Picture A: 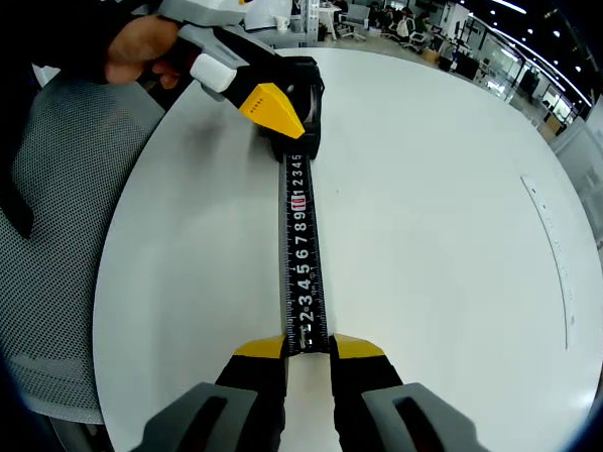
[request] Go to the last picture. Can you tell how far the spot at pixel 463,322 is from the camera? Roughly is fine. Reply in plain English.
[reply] In camera coordinates, the spot at pixel 463,322 has a depth of 0.12m.
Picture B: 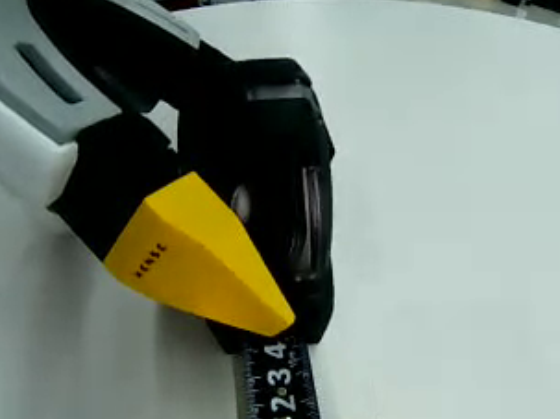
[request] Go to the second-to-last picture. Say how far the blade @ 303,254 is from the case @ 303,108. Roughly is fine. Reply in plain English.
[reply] The estimated distance from the case @ 303,108 to the blade @ 303,254 is 0.11m.
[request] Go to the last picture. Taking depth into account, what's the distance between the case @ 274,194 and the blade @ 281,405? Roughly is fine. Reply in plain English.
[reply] The estimated distance from the blade @ 281,405 to the case @ 274,194 is 0.06m.
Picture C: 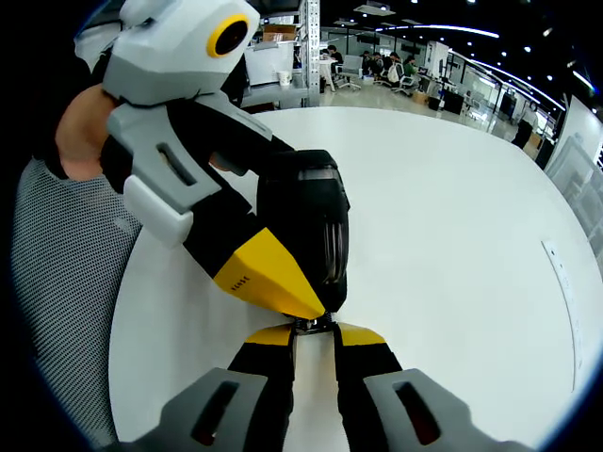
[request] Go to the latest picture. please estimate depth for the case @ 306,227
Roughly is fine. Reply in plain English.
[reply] The case @ 306,227 is at a depth of 0.09m.
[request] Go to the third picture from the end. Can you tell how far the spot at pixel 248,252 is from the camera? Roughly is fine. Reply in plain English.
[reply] The image puts the spot at pixel 248,252 at a depth of 0.15m.
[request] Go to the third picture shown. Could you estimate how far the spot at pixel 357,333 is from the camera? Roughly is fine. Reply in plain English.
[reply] The range from the camera to the spot at pixel 357,333 is 0.09m.
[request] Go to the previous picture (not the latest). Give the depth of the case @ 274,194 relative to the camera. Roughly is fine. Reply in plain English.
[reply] From where the picture was taken, the case @ 274,194 is about 0.11m away.
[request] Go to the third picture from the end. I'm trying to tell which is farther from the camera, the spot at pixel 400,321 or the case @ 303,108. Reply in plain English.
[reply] Of the spot at pixel 400,321 and the case @ 303,108, the camera is farther from the case @ 303,108.
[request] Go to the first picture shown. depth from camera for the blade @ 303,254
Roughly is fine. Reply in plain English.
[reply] The distance between the camera and the blade @ 303,254 comes out to 0.13m.
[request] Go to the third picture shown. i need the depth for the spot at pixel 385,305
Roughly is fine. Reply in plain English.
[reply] The camera sees the spot at pixel 385,305 at a depth of 0.13m.
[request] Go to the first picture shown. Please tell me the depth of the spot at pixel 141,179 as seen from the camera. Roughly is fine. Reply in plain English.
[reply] The image puts the spot at pixel 141,179 at a depth of 0.19m.
